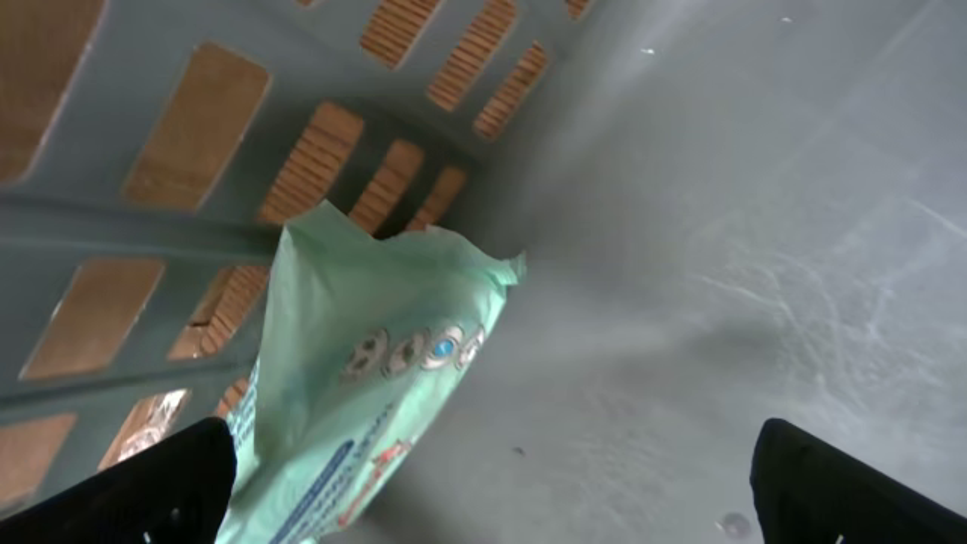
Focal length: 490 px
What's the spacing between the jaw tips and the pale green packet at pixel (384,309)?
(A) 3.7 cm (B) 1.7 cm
A

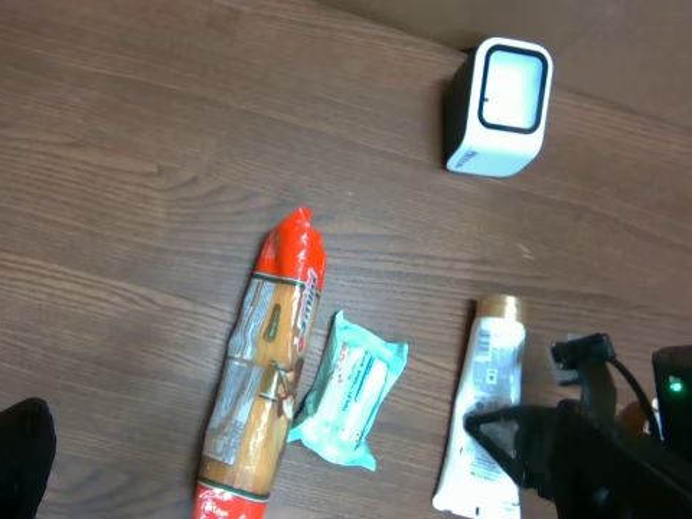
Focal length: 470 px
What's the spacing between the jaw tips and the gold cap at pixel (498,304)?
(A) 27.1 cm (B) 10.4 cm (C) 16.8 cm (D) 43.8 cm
D

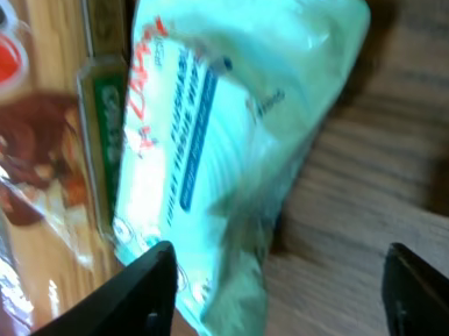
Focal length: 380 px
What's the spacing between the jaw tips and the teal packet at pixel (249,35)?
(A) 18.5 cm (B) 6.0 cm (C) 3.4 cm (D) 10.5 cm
B

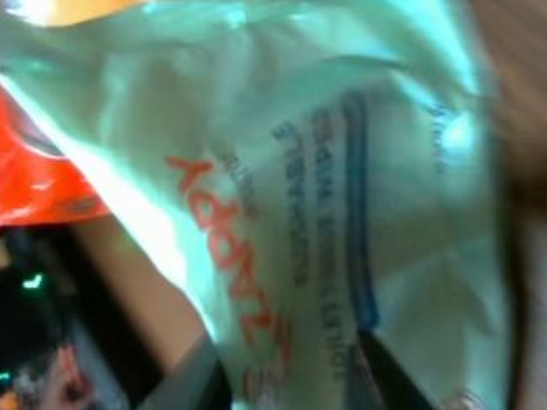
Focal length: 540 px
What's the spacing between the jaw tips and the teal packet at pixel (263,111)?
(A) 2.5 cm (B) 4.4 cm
B

